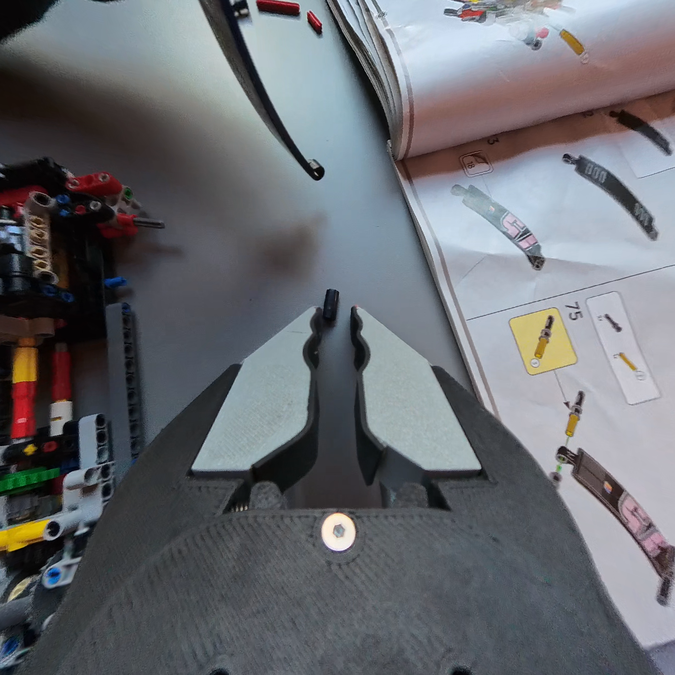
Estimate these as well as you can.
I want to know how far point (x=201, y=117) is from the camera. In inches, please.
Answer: Approx. 7.3 inches
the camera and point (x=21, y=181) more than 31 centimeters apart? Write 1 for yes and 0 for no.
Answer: 0
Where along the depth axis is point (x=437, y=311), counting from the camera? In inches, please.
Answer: Approx. 6.1 inches
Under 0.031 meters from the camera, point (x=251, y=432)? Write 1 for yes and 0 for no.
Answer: 0
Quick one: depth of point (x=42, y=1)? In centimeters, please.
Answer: Approx. 17.3 centimeters
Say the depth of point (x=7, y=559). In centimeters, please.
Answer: Approx. 11.5 centimeters
